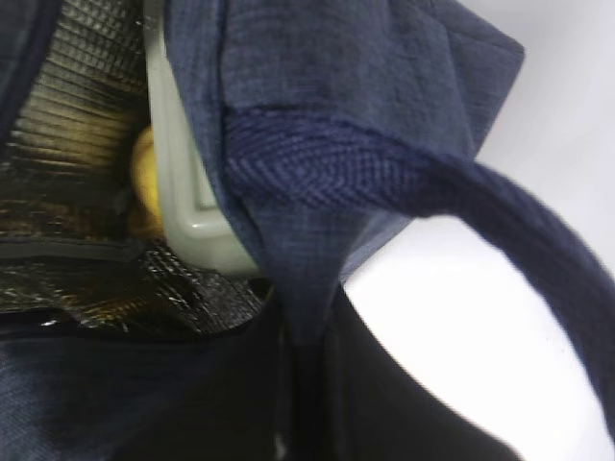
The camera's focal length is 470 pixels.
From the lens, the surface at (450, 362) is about 29.0 centimetres away.
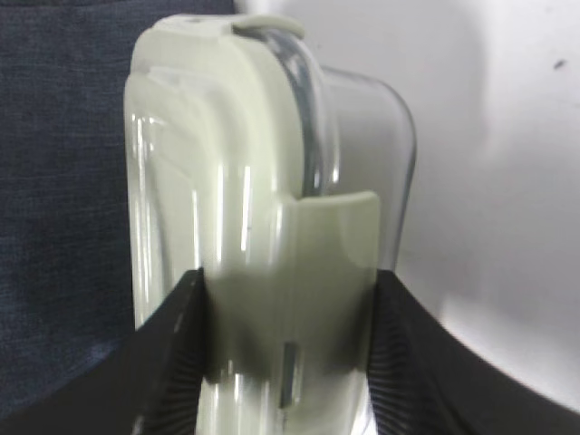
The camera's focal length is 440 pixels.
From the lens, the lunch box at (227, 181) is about 9.5 centimetres away.
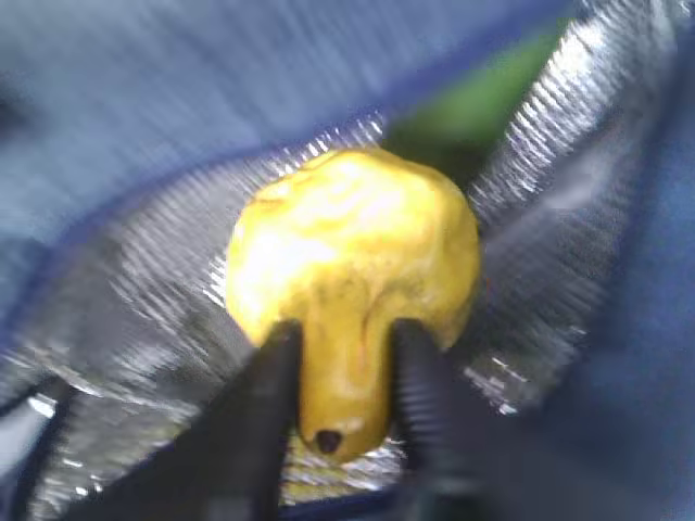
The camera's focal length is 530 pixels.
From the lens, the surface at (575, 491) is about 6.1 centimetres away.
